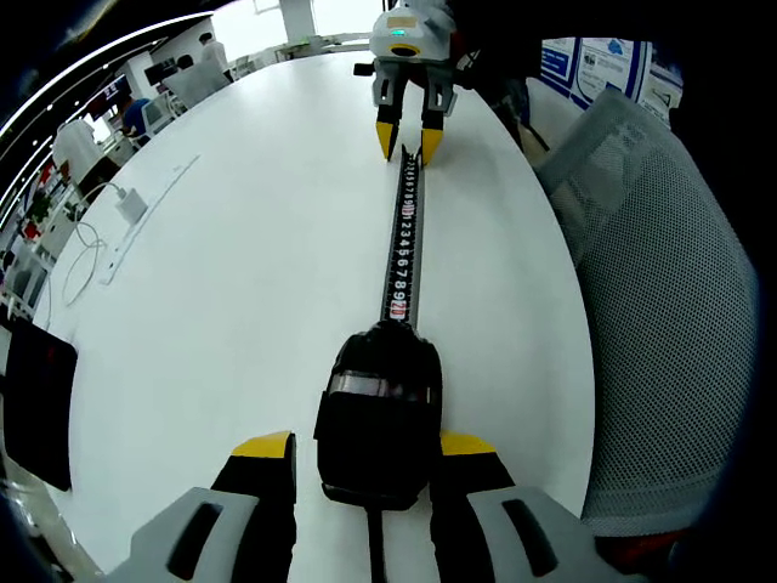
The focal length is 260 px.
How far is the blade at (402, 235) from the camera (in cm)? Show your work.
Actual size ≈ 2.5 cm
Endpoints: (392, 234), (421, 238)
Apparent size = sqrt((421 - 392)^2 + (238 - 234)^2) = 29 px
Depth = focal length * actual size / apparent size = 260 * 2.5 / 29 = 22.4 cm
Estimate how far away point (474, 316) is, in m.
0.18
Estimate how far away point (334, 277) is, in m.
0.20
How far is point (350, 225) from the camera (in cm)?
23.0
